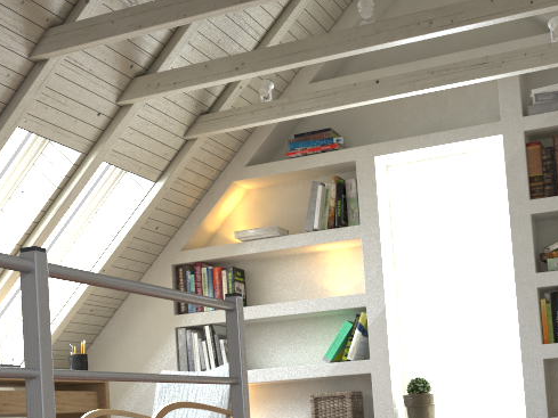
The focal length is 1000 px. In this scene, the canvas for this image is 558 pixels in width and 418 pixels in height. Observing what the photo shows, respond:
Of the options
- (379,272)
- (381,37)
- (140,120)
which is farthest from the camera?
(379,272)

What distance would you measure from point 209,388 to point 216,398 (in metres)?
0.08

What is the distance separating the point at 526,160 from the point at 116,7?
6.50 feet

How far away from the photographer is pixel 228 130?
468cm

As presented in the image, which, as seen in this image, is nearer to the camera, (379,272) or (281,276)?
(379,272)

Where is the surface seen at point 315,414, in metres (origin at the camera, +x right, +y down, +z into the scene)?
(0.18, 0.99, 4.78)

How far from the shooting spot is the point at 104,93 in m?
4.10

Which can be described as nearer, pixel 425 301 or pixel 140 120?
pixel 140 120

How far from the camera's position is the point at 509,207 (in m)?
4.66

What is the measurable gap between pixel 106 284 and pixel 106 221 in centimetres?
316

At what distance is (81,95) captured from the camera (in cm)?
400

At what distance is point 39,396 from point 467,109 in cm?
381

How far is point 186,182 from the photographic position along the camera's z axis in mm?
5028

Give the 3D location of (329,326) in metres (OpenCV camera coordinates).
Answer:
(0.26, 0.60, 5.08)

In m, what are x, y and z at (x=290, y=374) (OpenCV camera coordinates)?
(0.06, 0.81, 4.90)

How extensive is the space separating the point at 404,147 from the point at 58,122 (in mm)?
1716

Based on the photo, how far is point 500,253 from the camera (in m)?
4.94

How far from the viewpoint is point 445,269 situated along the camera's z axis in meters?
5.08

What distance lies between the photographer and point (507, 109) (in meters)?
4.74

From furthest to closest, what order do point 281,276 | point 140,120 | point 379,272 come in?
point 281,276, point 379,272, point 140,120

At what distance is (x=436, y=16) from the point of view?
374cm

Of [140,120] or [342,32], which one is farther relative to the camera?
[140,120]

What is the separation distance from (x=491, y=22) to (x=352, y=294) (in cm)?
179
